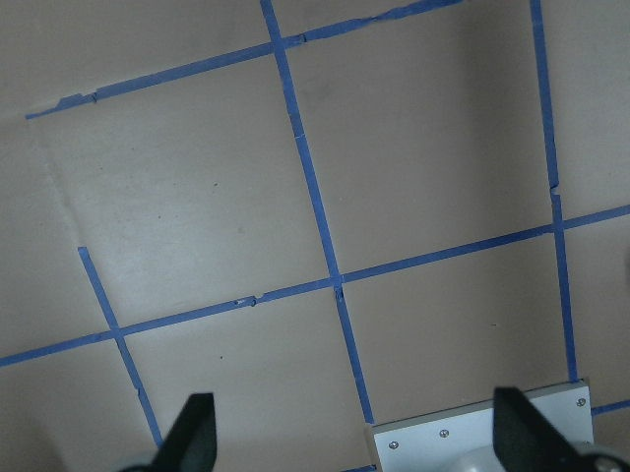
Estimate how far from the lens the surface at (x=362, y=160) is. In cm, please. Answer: Around 45.7 centimetres
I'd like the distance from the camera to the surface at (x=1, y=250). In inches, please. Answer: Around 18.7 inches
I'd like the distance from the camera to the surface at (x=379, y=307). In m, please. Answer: Around 0.501 metres
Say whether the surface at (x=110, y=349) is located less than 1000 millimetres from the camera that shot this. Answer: Yep
